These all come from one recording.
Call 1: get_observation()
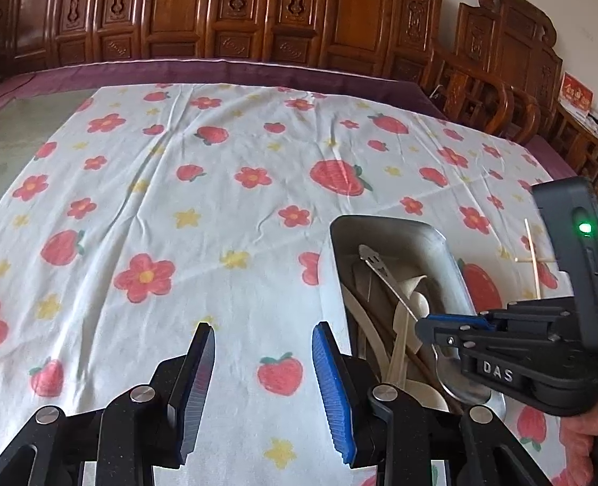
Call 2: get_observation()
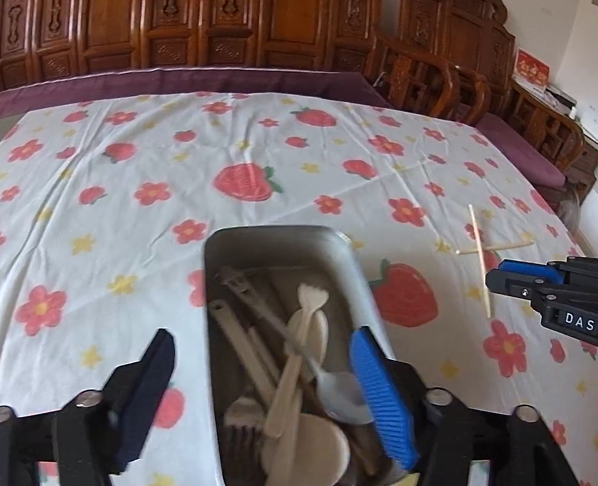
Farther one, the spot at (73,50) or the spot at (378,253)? The spot at (73,50).
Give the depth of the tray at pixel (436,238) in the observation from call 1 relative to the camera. 31 cm.
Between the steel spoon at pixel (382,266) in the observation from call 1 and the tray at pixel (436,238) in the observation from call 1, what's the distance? 7 cm.
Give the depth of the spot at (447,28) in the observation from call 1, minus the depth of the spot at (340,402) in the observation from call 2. 89 cm.
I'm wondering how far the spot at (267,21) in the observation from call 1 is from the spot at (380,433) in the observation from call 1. 131 cm.
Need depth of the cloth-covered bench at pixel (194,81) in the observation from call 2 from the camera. 92 cm.
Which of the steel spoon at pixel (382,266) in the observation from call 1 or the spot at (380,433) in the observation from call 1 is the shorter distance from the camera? The spot at (380,433) in the observation from call 1.
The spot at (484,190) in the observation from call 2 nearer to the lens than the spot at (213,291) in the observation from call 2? Nope.
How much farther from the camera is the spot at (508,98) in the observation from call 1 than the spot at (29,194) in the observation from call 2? 41 cm.
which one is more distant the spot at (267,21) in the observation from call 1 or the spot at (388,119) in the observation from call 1 The spot at (267,21) in the observation from call 1.
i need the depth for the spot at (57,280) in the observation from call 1 25 cm.
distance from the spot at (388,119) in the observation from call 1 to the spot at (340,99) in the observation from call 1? 11 cm.
